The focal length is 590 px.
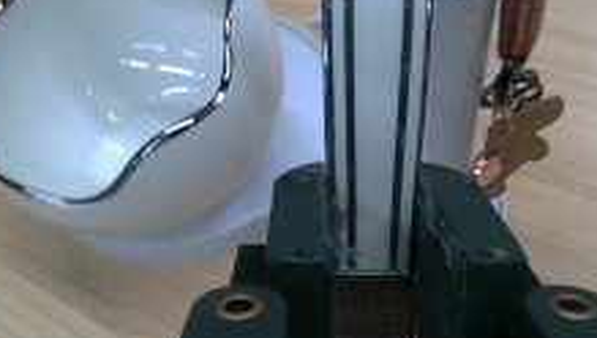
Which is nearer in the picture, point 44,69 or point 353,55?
point 353,55

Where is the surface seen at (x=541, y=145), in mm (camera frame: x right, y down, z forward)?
(99, -9, 237)

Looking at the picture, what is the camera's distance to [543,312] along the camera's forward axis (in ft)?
0.223

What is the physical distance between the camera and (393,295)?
9.6 cm

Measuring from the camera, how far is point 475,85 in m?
0.198

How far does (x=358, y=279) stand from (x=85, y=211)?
151mm

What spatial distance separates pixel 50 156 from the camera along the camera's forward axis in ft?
0.922

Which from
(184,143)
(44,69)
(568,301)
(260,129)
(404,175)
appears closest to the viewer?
(568,301)

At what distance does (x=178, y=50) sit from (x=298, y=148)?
74 mm

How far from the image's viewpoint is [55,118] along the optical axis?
0.955 ft

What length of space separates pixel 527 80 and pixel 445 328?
0.148 m

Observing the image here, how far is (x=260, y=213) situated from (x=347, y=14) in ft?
0.642

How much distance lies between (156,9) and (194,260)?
0.118 m

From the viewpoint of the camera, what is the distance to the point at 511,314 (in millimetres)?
74

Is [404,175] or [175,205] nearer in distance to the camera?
[404,175]

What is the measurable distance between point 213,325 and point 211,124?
15.3 cm

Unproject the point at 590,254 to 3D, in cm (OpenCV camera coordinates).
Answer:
(12.7, 3.8, 25.2)

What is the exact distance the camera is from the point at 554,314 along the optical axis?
6.7 centimetres

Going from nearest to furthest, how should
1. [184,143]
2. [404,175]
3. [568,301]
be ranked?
[568,301] → [404,175] → [184,143]

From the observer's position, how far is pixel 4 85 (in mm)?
270

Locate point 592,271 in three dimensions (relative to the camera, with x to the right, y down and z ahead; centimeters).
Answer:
(12.6, 4.4, 24.7)

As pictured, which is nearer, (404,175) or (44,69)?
(404,175)

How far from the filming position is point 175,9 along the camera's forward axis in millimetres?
277
